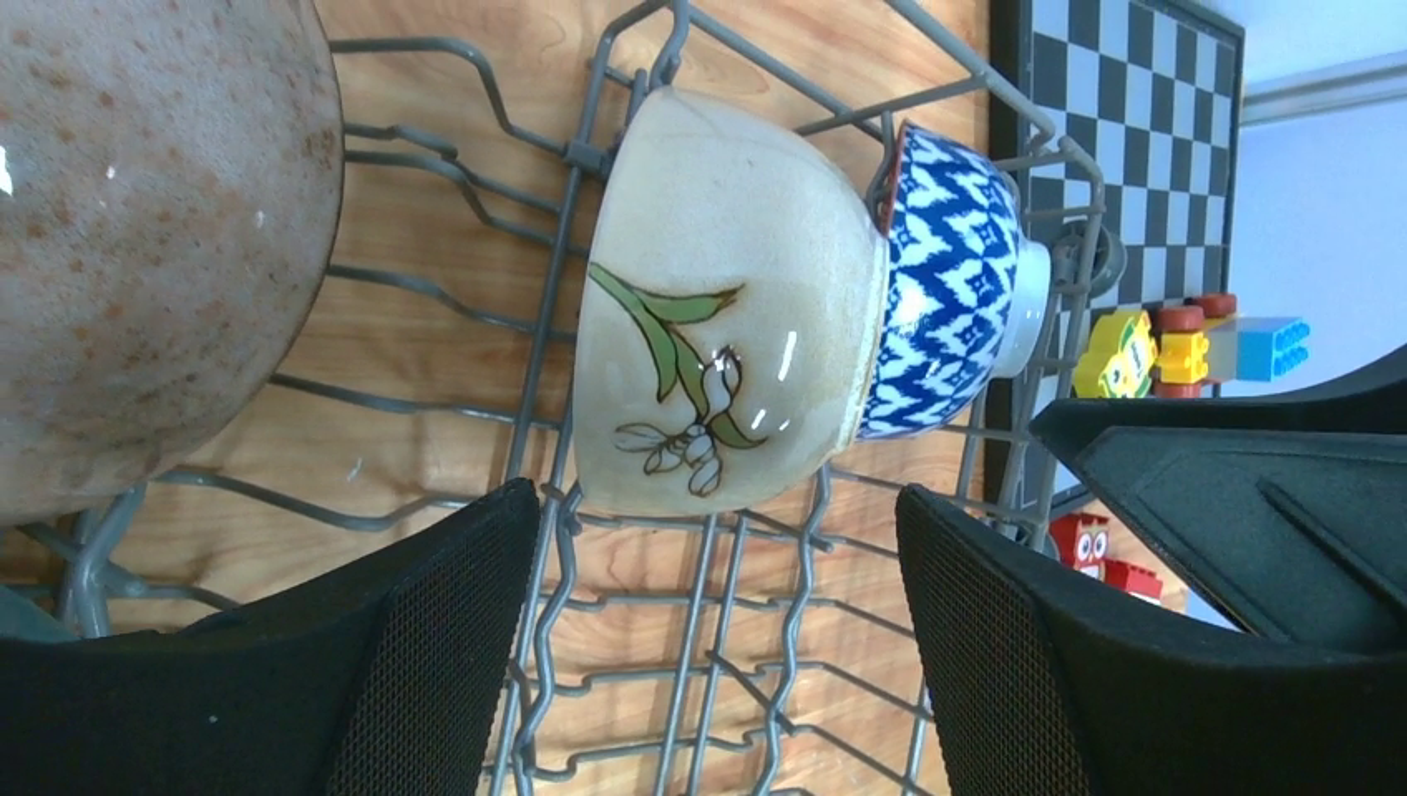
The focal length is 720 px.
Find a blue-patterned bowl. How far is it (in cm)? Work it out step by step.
Pixel: (959, 249)
Edges: (945, 423), (978, 155)
Size in the image = √((978 − 945)² + (423 − 155)²) = 270 px
Real size ≈ 8.6 cm
Distance from the camera = focal length × real size ÷ size in the image = 720 × 8.6 ÷ 270 = 22.9 cm
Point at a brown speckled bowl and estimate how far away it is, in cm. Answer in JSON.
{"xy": [173, 103], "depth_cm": 9.2}
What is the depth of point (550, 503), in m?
0.239
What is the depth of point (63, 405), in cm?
9.9
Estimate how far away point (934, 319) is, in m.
0.211
